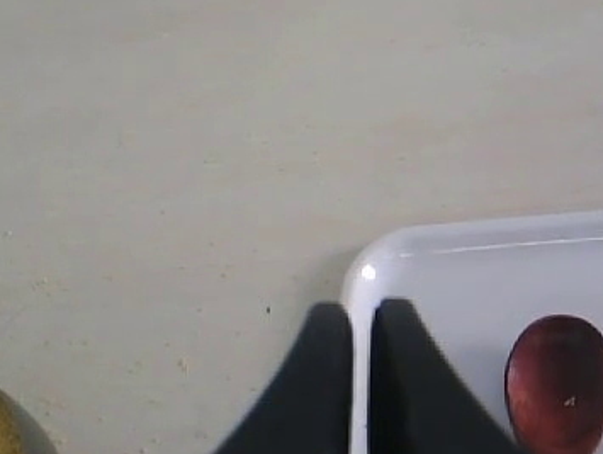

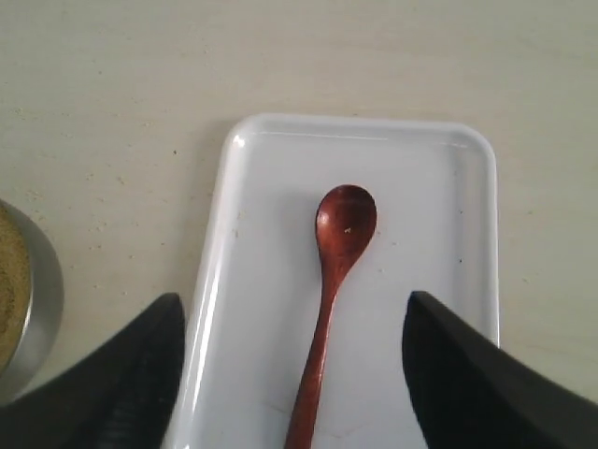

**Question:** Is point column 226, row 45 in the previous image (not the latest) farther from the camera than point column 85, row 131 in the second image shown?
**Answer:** Yep

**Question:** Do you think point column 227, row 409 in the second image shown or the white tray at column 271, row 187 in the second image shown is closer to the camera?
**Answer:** Point column 227, row 409 in the second image shown

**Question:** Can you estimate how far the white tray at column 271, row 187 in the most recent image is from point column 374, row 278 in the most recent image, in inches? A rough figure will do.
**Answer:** 4 in

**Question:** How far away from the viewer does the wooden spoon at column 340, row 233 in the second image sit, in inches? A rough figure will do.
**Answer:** 12 in

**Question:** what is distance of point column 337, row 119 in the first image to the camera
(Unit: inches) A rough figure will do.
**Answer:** 19 in

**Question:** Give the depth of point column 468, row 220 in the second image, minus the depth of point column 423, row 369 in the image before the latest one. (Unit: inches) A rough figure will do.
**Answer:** 9 in

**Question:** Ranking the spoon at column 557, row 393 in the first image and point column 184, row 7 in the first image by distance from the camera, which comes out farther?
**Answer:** Point column 184, row 7 in the first image

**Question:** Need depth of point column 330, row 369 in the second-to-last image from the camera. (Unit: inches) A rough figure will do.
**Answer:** 4 in

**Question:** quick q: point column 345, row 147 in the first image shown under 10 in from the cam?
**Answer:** Nope

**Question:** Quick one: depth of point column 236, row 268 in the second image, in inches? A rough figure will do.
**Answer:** 13 in

